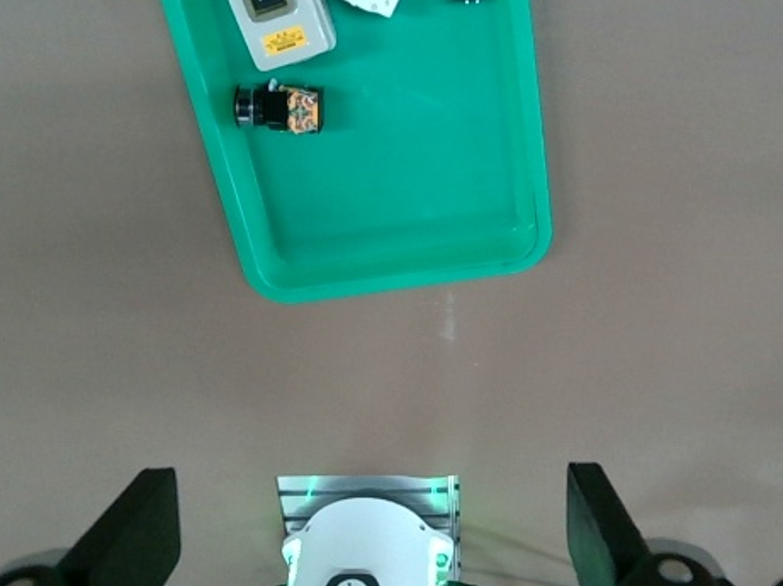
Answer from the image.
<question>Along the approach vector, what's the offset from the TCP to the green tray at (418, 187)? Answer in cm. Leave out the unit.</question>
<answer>40.0</answer>
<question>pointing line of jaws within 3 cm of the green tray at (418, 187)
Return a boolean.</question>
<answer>False</answer>
